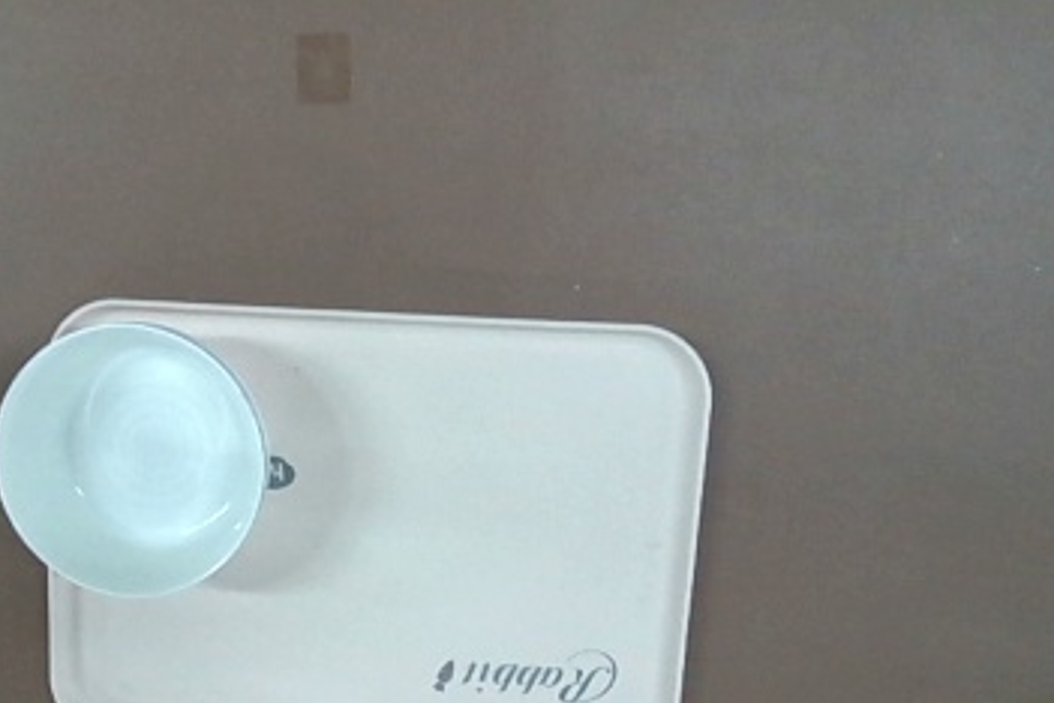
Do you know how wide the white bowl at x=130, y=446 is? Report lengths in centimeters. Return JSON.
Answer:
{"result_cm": 12.2}
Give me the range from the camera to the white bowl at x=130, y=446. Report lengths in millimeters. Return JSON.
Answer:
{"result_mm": 539}
